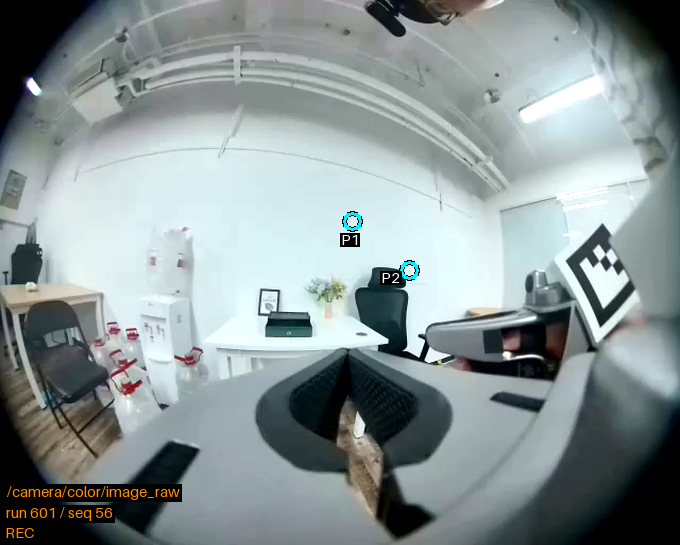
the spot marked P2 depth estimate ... 5 feet.
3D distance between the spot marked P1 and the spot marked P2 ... 3 feet.
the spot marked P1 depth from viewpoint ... 5 feet.
